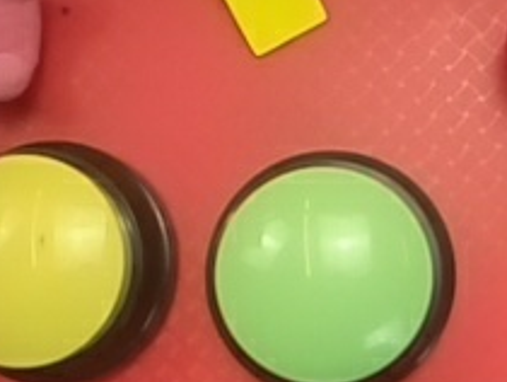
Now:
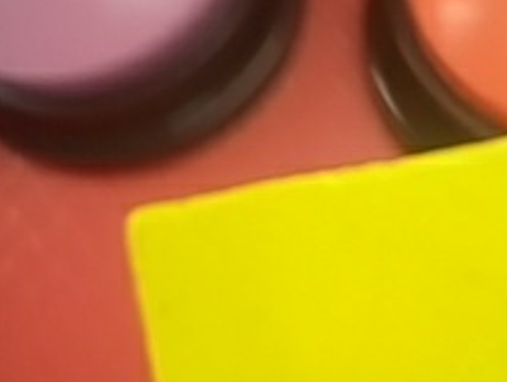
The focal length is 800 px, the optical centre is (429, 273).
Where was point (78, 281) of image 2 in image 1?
out of view
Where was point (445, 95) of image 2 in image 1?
out of view
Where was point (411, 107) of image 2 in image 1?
out of view
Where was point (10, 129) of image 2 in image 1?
out of view
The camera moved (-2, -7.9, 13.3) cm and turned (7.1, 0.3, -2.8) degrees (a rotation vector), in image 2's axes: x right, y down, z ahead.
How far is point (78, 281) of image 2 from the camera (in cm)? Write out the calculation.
Match in image 1: out of view, so can't triangulate
Depth ~ 17.0 cm
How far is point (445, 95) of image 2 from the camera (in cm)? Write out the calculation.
Match in image 1: out of view, so can't triangulate
Depth ~ 15.1 cm
